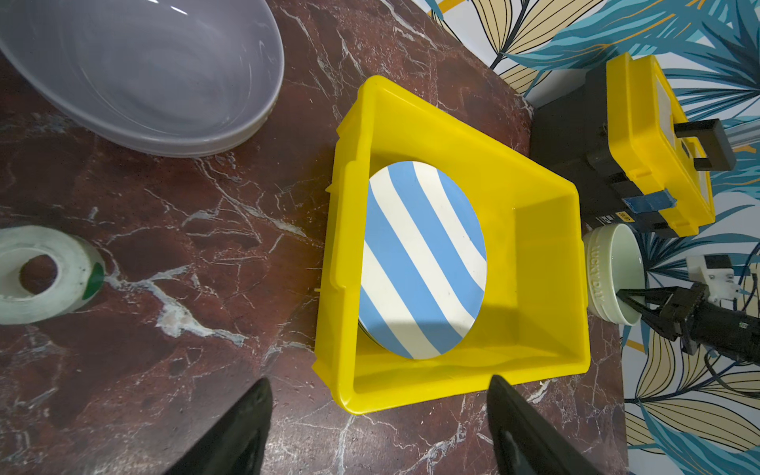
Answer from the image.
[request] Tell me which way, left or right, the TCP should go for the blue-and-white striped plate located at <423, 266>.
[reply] Right
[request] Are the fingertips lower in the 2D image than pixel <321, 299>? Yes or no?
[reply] Yes
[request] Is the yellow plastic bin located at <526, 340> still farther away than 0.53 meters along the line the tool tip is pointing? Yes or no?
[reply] No
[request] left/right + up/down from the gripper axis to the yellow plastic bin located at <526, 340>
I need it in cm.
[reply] 23.2 centimeters to the right / 23.4 centimeters down
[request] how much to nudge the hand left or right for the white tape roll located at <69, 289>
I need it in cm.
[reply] 19.0 centimeters to the left
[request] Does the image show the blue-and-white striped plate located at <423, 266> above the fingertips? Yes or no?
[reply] Yes
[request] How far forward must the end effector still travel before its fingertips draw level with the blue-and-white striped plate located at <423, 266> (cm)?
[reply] 19.4 centimeters
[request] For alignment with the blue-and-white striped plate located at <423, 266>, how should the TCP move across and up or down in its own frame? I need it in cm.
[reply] 5.2 centimeters to the right / 7.5 centimeters down
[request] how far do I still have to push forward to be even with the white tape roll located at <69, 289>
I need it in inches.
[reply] 2.9 inches
